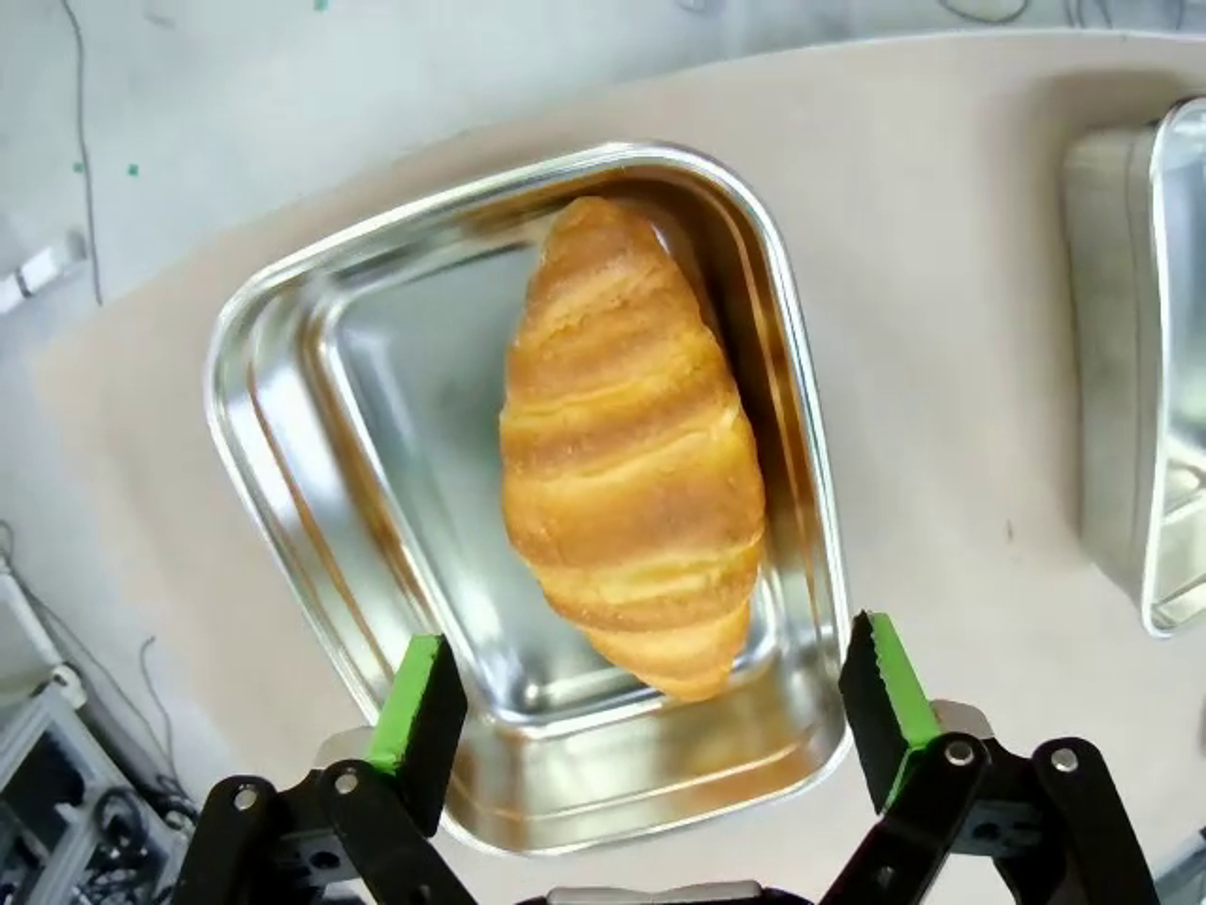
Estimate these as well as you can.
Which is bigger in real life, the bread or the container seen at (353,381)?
container
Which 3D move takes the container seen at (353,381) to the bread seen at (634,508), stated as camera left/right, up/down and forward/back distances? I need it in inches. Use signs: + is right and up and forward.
3.1, -1.3, -1.1
